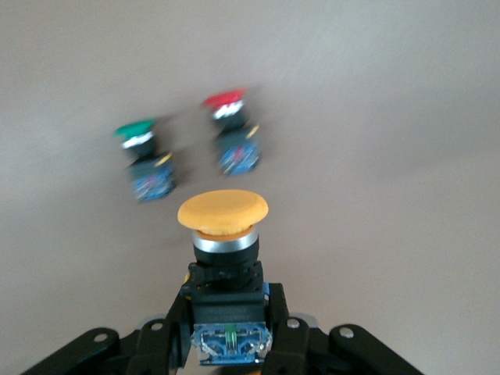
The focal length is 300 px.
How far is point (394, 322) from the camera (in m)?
0.40
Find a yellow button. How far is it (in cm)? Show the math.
Pixel: (219, 212)
Endpoints: (178, 212), (267, 212)
Span in pixels = 267 − 178 = 89 px
True span ≈ 3.8 cm
Distance from the camera = focal length × true span / span in pixels = 300 × 3.8 / 89 = 12.8 cm
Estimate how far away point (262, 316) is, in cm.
13.3
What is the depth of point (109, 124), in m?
0.32
